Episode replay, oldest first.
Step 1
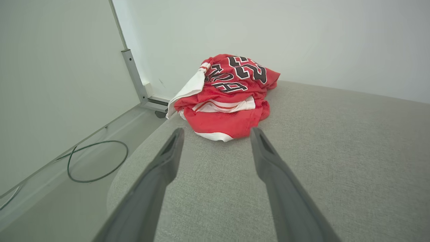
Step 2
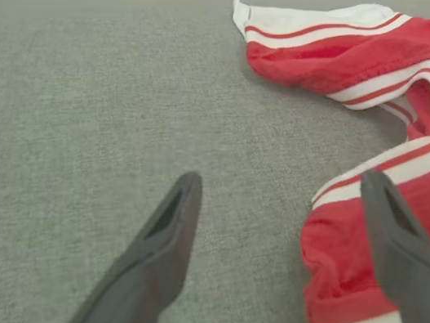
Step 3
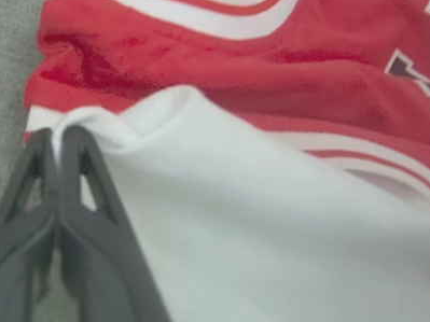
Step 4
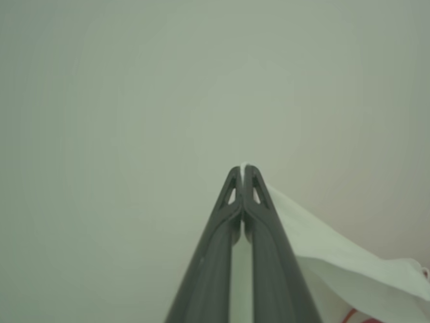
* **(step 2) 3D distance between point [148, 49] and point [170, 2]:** 10.2cm
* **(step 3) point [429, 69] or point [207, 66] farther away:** point [429, 69]
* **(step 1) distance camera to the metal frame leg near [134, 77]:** 87.6cm
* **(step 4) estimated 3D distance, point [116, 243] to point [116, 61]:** 19.2cm
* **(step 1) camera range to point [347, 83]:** 57.2cm
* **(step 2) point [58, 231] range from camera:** 16.8cm
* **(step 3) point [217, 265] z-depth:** 14.0cm
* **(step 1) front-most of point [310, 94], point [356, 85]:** point [310, 94]
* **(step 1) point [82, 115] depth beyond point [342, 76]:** 14.5cm
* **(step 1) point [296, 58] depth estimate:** 59.9cm
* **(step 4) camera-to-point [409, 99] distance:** 34.9cm
